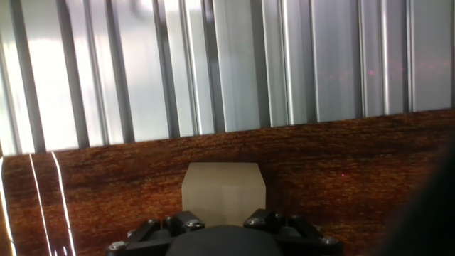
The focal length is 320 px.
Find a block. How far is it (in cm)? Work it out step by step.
Pixel: (223, 192)
Edge pixels: (182, 194), (265, 194)
Size in pixels = 265 - 182 = 83 px
Actual size ≈ 4.9 cm
Depth = focal length · actual size / size in pixels = 320 · 4.9 / 83 = 18.9 cm
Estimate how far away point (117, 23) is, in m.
0.268
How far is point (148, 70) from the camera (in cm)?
27.3
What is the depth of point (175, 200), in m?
0.286
